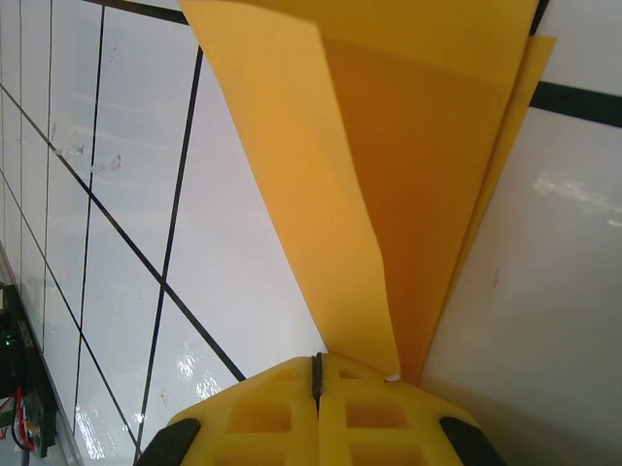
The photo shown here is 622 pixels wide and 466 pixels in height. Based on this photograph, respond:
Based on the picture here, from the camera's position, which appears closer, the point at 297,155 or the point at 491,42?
the point at 491,42

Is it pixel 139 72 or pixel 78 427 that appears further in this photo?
pixel 78 427

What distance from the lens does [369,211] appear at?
2.93 inches

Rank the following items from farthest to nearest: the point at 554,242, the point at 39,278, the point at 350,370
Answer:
the point at 39,278 > the point at 350,370 > the point at 554,242

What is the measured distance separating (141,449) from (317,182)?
187 mm

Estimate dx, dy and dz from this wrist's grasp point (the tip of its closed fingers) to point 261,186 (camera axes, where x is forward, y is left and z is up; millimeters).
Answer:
(12, 15, 48)

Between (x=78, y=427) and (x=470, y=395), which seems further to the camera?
(x=78, y=427)

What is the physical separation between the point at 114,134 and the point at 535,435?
0.660 ft

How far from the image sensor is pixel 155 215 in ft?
0.528

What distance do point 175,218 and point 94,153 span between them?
3.86 inches

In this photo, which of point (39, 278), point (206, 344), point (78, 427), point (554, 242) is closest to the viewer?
point (554, 242)

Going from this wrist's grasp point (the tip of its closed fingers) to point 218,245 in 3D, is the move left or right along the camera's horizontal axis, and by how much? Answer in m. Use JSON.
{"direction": "left", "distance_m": 0.033}

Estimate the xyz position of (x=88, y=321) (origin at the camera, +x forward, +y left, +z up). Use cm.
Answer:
(24.3, 14.2, -5.4)

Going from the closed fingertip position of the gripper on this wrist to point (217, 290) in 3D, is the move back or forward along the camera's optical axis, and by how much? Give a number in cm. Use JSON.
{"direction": "forward", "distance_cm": 3.8}

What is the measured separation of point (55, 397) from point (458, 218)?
1.286 feet

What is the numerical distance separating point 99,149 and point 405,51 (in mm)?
190

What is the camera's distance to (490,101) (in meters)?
0.063

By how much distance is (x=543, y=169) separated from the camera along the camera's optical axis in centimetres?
6.0

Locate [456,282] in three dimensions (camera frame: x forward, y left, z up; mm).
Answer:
(72, -27, -9)

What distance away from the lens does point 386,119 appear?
0.069m

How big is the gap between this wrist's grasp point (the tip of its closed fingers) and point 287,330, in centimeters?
1.8

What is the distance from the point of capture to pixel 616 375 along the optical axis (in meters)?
0.056

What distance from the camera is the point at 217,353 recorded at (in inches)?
5.30

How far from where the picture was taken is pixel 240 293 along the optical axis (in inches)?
4.79

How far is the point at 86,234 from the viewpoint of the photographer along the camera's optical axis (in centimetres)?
23.1

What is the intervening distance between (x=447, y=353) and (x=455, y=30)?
0.058 metres

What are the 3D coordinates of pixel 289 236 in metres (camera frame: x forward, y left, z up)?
(0.100, 0.006, 0.000)
